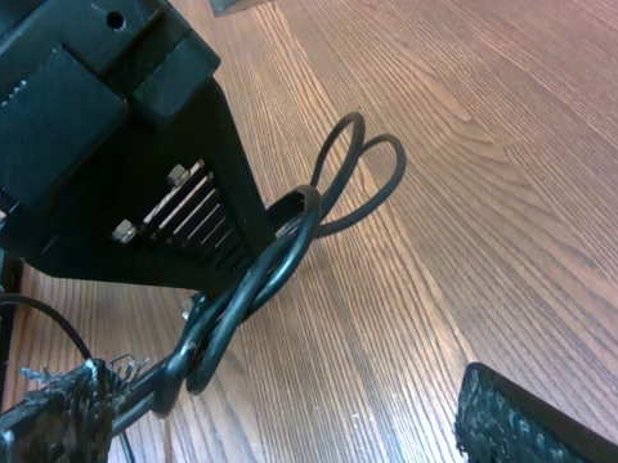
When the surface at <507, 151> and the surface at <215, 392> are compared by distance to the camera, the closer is the surface at <215, 392>.
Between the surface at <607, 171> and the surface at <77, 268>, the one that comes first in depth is the surface at <77, 268>.
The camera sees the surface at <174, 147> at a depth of 11 centimetres.
